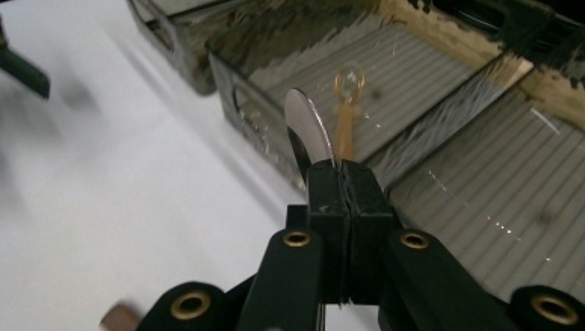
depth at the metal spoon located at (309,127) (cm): 12.1
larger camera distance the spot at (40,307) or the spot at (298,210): spot at (40,307)
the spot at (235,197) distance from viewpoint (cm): 25.6
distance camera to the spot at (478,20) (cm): 32.5
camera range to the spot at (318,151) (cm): 11.3
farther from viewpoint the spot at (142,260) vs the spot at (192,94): spot at (192,94)
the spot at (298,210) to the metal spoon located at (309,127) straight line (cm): 4.4
